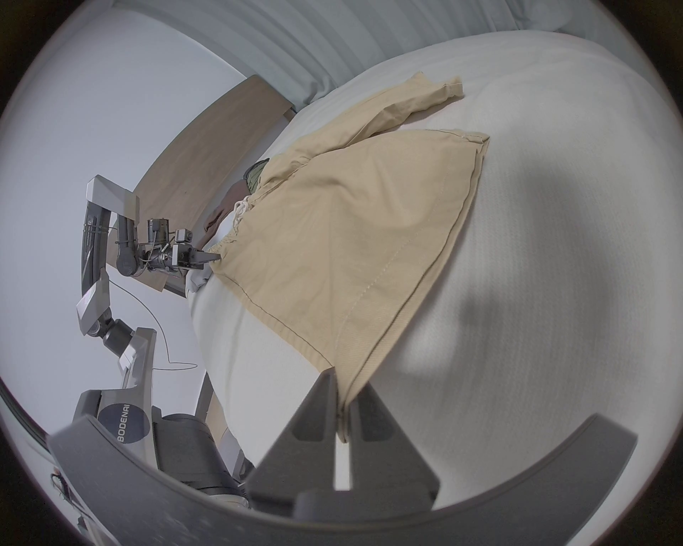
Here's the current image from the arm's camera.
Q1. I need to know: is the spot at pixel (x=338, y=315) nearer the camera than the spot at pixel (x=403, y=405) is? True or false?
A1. False

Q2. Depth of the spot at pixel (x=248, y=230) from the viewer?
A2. Depth: 31.3 centimeters.

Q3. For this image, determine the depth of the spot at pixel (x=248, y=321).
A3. Somewhere near 20.9 centimeters.

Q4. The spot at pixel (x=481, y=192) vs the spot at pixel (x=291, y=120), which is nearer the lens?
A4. The spot at pixel (x=481, y=192) sits closer.

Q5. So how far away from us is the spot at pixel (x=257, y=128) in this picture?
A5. I'd say 94.5 centimeters.

